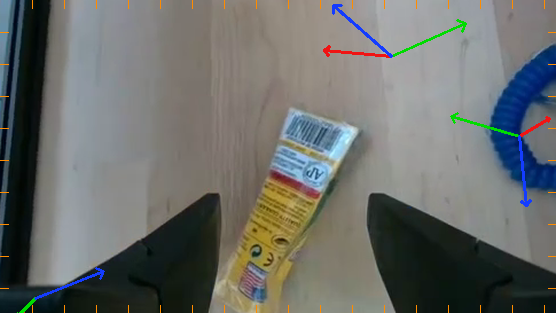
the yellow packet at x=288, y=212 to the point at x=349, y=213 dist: 30 mm.
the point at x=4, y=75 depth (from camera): 263 mm.
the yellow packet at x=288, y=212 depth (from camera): 155 mm.
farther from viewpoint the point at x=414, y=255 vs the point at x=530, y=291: The point at x=414, y=255.
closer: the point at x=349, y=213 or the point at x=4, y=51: The point at x=349, y=213.
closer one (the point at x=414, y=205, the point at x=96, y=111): The point at x=414, y=205.
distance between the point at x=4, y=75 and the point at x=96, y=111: 91 mm.
